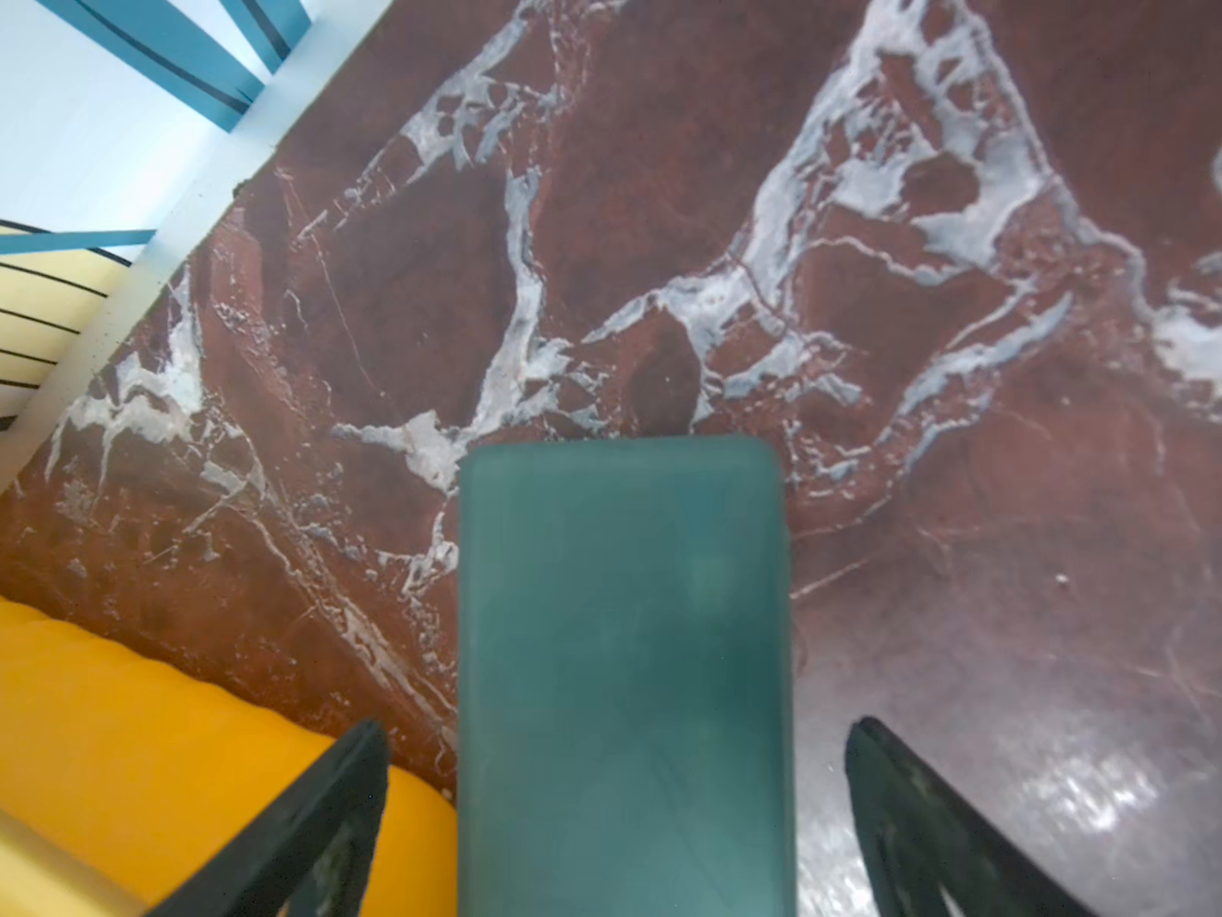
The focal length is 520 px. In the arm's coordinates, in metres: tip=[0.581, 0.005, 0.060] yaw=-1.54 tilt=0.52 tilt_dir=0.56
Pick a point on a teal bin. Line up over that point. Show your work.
Teal bin: pixel (622, 619)
Where the gripper would land: (618, 740)
Gap right in the image ≈ 0.001 m
Gap up in the image ≈ 0.021 m
Image right, in the arm's axes = (cos(yaw), sin(yaw)) = (cos(-1.54), sin(-1.54)) = (0.031, -1.000)
Image up, in the arm's axes = (-sin(yaw), cos(yaw)) = (1.000, 0.031)
Move = gap right × image right + gap up × image up = 0.001 × (0.031, -1.000) + 0.021 × (1.000, 0.031) = (0.021, 0.000) m
Target = tip + move = (0.581, 0.005) + (0.021, 0.000) = (0.602, 0.005) m
Length of the move = √(0.021² + 0.000²) = 0.021 m
Lined up before moving (within 0.02 m)? 0.021 ≥ 0.02, so no
